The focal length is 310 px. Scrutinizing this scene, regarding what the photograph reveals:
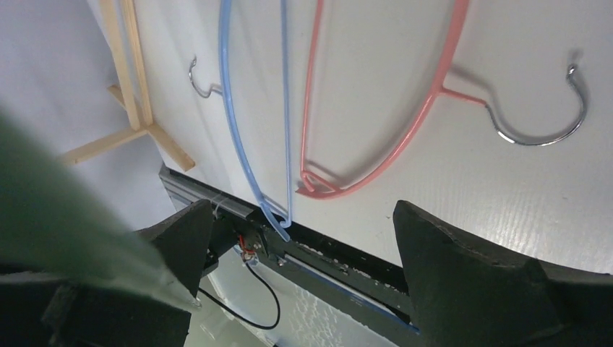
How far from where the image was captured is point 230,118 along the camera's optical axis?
427mm

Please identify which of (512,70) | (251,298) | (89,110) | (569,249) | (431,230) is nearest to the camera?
(431,230)

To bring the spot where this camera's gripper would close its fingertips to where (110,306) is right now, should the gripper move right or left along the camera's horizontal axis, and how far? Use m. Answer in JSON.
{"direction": "left", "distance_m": 0.042}

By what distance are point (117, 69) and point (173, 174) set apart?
1.029 ft

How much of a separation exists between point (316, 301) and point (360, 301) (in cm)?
12.5

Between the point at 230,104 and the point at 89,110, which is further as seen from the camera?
the point at 89,110

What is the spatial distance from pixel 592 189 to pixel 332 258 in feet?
1.013

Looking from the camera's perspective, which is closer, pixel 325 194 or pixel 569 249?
pixel 569 249

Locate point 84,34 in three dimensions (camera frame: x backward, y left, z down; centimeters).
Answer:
(-62.2, 45.2, -28.2)

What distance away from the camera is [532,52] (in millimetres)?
180

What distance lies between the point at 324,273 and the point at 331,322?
123 millimetres

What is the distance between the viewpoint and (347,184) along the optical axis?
0.345 meters

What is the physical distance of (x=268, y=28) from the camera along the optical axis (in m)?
0.305

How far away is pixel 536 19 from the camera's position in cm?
17.2

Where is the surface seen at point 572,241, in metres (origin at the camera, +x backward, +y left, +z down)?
(-0.219, -0.187, 0.048)

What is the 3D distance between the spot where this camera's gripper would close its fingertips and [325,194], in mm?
228

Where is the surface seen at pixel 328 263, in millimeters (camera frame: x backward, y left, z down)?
(-455, -28, 131)

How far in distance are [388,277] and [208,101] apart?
1.131ft

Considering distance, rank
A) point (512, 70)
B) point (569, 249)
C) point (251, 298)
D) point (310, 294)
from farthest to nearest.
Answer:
1. point (251, 298)
2. point (310, 294)
3. point (569, 249)
4. point (512, 70)

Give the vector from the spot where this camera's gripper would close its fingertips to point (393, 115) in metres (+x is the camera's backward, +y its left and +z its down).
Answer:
(-0.113, -0.073, -0.066)

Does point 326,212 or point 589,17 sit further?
point 326,212

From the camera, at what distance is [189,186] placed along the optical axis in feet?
2.283

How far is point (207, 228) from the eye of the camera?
133mm

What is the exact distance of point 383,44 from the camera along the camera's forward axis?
0.237m

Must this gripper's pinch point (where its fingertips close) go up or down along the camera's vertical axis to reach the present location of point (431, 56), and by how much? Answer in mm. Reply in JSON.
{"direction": "up", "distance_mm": 100}

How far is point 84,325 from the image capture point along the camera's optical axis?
0.199ft

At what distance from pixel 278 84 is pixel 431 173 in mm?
182
